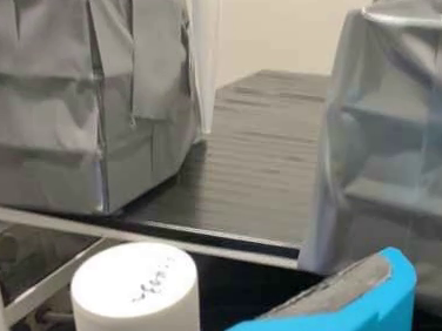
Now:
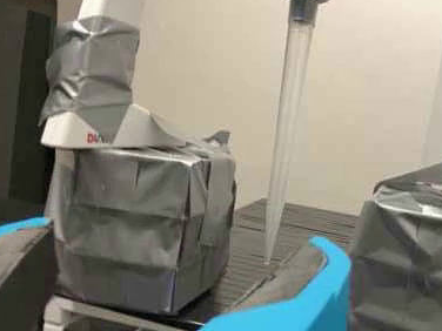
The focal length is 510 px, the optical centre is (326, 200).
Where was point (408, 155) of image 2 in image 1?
out of view
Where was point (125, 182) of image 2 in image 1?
[3, 31]
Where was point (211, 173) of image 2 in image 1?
[134, 11]
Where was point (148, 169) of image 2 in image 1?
[29, 7]
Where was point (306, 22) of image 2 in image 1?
out of view
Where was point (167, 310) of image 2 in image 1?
[101, 209]
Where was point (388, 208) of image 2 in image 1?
[385, 20]
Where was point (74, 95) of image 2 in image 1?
out of view
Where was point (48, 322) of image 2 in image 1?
out of view
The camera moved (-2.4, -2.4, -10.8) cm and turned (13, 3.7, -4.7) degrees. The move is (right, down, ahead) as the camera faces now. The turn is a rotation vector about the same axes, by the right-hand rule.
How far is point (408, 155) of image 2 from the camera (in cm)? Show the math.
Same point in image 1: out of view, so can't triangulate
Estimated depth ≈ 82.7 cm
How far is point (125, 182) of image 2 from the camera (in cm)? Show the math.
Same point in image 1: (3, 31)
Lens distortion: too large to triangulate
Estimated depth ≈ 35.5 cm
